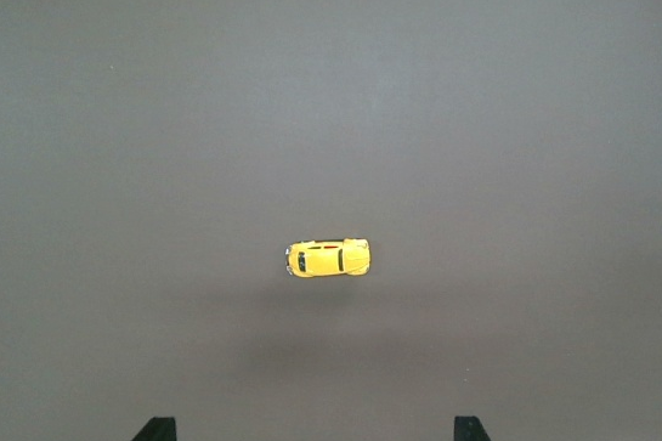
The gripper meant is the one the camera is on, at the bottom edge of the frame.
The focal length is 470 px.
Where does the yellow beetle car lie vertically with respect to the gripper's line of approach, according to the wrist camera? (Unit: inches)
=> up 0.4
Given the gripper's current pointing direction, how far ahead of the fingertips is the yellow beetle car? (Unit: inches) Just the number.
=> 17.3
How far left or right should I steer the arm to line up with the yellow beetle car? (Unit: inches)
=> right 0.3
